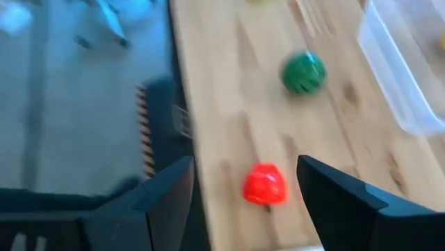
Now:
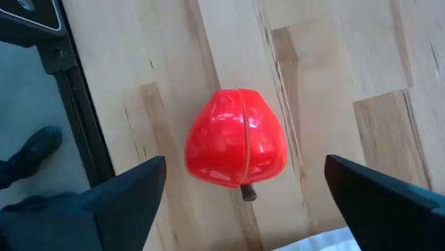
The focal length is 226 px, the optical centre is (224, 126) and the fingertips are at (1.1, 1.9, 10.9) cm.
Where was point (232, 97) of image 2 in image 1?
[263, 167]
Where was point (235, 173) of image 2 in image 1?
[262, 197]
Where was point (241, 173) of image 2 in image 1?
[264, 198]
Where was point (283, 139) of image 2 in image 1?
[284, 184]
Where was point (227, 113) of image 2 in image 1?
[260, 173]
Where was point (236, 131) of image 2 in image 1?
[264, 180]
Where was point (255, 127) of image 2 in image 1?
[272, 179]
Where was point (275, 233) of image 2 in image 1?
[288, 243]
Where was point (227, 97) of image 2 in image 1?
[261, 167]
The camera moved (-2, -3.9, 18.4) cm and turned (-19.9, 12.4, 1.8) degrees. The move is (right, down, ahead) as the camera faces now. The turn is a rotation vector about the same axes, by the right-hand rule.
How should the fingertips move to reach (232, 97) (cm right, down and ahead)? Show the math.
Match in image 1: (263, 167)
Lens distortion: small
With the camera's turn undone = (263, 167) rotated by (19.9, -12.4, -1.8) degrees = (213, 87)
Parallax in x = 213 − 232 = -19 px
Pixels from centre = 213 − 224 = -11 px
Depth = (focal length × move right − pixels from centre × move ahead) ÷ parallax = (226 × (-2) − (-11) × 18.4) ÷ (-19) = (-452 − (-202.4)) ÷ (-19) = -249.6 ÷ (-19) = 13.1 cm
Right of the camera = (x − centre x) × depth ÷ focal length = (232 − 224) × 13.1 ÷ 226 = 0.5 cm
Down from the camera = (y − centre y) × depth ÷ focal length = (97 − 126) × 13.1 ÷ 226 = -1.7 cm
From the fingertips = (right, down, depth) − fingertips = (0.5, -1.7, 13.1) − (1.1, 1.9, 10.9) = (-0.6, -3.6, 2.2) cm
If I closed now, would that point be between the fingertips? no
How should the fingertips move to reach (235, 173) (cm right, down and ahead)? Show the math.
Match in image 1: (262, 197)
Lens distortion: small
With the camera's turn undone = (262, 197) rotated by (19.9, -12.4, -1.8) degrees = (213, 115)
Parallax in y = 115 − 173 = -58 px
Pixels from centre = 115 − 126 = -11 px
Depth = (focal length × move down − pixels from centre × move ahead) ÷ parallax = (226 × (-3.9) − (-11) × 18.4) ÷ (-58) = (-881.4 − (-202.4)) ÷ (-58) = -679 ÷ (-58) = 11.7 cm
Right of the camera = (x − centre x) × depth ÷ focal length = (235 − 224) × 11.7 ÷ 226 = 0.6 cm
Down from the camera = (y − centre y) × depth ÷ focal length = (173 − 126) × 11.7 ÷ 226 = 2.4 cm
From the fingertips = (right, down, depth) − fingertips = (0.6, 2.4, 11.7) − (1.1, 1.9, 10.9) = (-0.5, 0.5, 0.8) cm
If I closed now, would that point be between the fingertips? maybe
